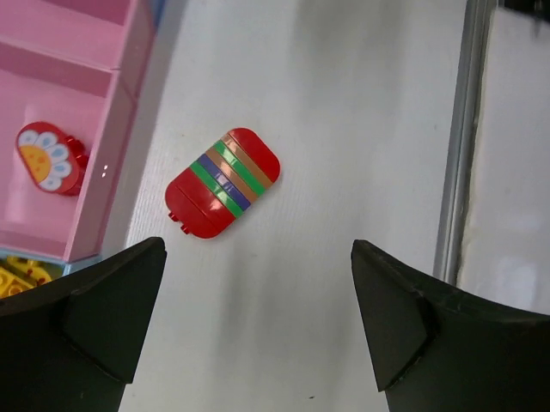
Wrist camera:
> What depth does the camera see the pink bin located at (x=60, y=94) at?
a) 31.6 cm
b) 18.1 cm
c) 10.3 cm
a) 31.6 cm
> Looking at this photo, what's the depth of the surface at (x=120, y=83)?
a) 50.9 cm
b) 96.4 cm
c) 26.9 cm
c) 26.9 cm
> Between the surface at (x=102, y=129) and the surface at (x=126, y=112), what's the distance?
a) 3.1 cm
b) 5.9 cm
b) 5.9 cm
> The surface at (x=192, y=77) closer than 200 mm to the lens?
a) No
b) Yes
a) No
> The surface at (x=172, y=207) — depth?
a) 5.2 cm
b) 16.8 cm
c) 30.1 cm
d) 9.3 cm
c) 30.1 cm
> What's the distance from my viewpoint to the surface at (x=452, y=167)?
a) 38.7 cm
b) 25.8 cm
a) 38.7 cm
